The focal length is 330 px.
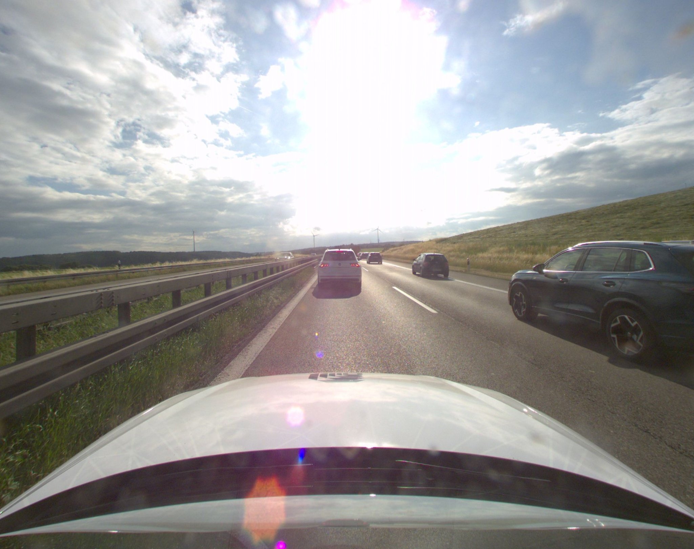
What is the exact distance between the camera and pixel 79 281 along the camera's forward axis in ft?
65.8

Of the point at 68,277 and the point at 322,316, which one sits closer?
the point at 322,316

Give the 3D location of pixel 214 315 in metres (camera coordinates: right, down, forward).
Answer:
(-2.40, 0.72, 5.89)

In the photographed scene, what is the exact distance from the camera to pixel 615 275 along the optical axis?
5094 millimetres

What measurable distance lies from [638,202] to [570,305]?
298 ft

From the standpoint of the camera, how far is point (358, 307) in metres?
8.94

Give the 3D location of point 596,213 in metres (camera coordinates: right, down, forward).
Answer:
(51.72, -12.76, 70.50)

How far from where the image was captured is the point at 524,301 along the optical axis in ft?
24.2

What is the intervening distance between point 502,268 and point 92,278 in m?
29.6

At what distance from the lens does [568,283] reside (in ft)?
19.5

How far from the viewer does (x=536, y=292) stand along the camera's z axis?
687 cm

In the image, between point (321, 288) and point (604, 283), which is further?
point (321, 288)

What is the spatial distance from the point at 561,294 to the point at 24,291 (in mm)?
22408

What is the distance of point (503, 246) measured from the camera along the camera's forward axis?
50033mm

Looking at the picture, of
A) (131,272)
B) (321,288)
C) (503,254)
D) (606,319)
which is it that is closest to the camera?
(606,319)

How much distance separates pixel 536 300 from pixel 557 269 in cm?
87

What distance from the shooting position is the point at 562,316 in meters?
6.06

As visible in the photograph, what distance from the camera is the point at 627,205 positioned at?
69.9 meters

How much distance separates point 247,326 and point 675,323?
6.40 m

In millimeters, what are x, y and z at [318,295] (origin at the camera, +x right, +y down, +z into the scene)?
(-1057, 742, 11967)

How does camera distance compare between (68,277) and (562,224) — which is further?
(562,224)

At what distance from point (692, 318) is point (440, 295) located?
24.7ft

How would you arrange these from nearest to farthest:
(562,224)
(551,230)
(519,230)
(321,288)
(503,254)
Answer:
(321,288) → (503,254) → (551,230) → (562,224) → (519,230)
